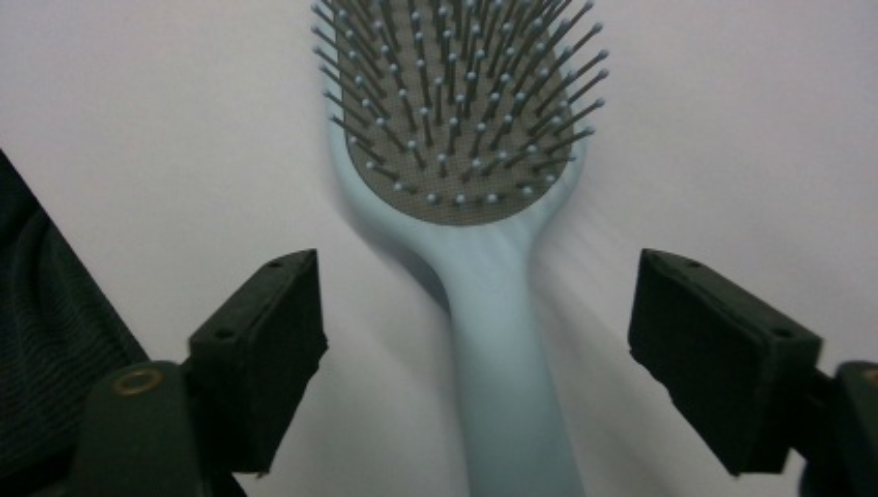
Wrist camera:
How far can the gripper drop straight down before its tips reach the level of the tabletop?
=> I'd estimate 36 mm.
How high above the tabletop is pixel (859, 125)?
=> Its height is 0 mm.
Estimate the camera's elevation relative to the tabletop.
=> It's 146 mm up.
